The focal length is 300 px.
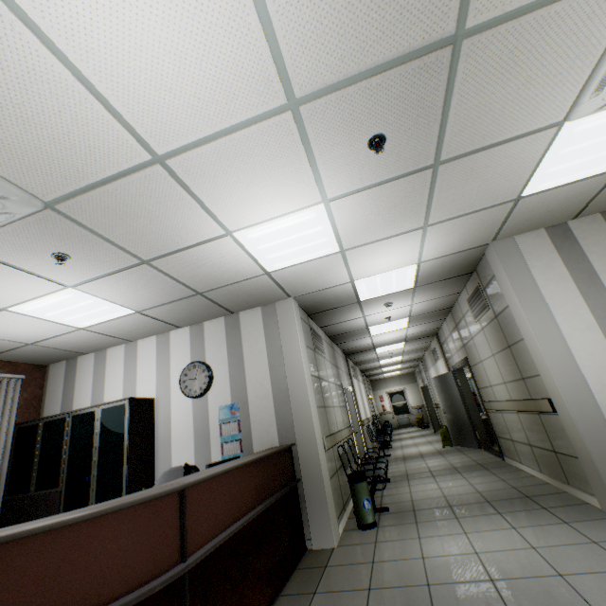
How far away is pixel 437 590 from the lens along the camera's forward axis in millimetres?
2453

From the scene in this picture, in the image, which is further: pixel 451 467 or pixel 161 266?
pixel 451 467

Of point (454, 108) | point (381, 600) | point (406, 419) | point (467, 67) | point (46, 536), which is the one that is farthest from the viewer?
point (406, 419)

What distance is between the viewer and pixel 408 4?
5.07 feet

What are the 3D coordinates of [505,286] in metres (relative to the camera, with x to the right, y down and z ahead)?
(2.76, -0.23, 4.14)

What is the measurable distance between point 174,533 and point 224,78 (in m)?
2.71

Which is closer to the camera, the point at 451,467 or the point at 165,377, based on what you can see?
the point at 165,377

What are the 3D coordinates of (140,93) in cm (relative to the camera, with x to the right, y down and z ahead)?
(-92, -118, 171)

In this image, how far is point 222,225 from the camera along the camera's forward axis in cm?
292

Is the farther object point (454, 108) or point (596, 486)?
point (596, 486)

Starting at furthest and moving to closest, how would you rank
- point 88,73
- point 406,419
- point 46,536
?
point 406,419
point 88,73
point 46,536

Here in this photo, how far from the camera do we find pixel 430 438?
11898 mm

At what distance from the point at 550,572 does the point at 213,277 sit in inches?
165

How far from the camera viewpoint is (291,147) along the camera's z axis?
2215 millimetres

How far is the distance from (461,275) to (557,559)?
382cm

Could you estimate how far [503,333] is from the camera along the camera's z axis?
4.69 m

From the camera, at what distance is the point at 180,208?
2594 mm

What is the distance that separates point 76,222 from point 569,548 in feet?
16.9

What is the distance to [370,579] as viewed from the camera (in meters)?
2.80

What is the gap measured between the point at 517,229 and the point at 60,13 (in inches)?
188

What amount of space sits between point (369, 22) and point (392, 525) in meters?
5.07

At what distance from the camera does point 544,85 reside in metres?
2.11

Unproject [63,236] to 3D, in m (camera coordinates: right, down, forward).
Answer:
(-2.09, -0.58, 2.65)
